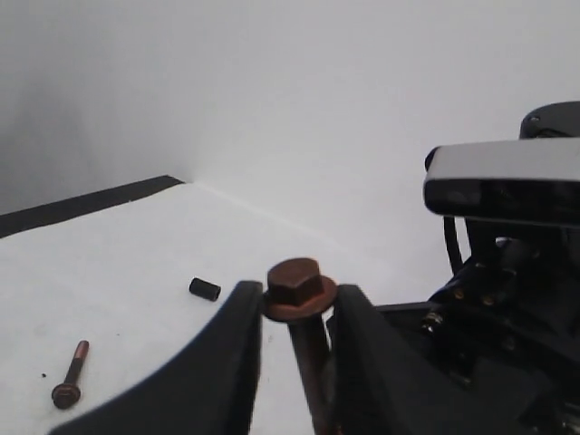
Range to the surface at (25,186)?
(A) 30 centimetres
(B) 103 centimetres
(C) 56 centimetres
(B)

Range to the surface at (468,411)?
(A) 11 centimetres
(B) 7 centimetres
(B)

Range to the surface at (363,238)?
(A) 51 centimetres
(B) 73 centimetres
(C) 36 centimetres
(B)

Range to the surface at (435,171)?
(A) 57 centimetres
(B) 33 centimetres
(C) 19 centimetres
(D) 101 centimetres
(C)

